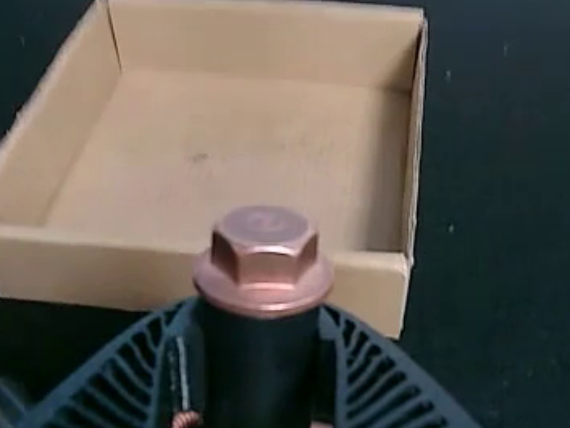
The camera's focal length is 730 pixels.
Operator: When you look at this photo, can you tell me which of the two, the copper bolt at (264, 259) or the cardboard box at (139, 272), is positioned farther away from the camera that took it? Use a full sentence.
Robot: Looking at the copper bolt at (264, 259) and the cardboard box at (139, 272), the one further back is the cardboard box.
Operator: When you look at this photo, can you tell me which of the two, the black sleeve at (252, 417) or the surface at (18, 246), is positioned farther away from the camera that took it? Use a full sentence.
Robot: Looking at the black sleeve at (252, 417) and the surface at (18, 246), the one further back is the surface at (18, 246).
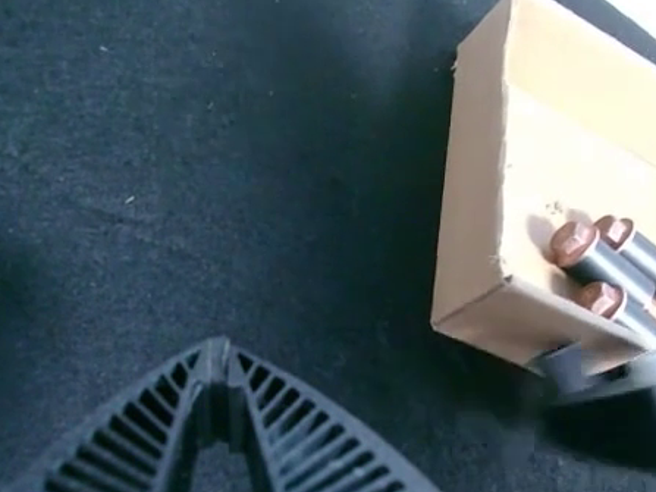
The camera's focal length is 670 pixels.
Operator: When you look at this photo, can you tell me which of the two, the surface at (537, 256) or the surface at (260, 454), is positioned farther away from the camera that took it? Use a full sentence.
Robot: Looking at the surface at (537, 256) and the surface at (260, 454), the one further back is the surface at (537, 256).
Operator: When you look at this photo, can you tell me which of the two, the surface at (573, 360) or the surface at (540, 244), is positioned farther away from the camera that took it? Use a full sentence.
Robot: Looking at the surface at (573, 360) and the surface at (540, 244), the one further back is the surface at (540, 244).
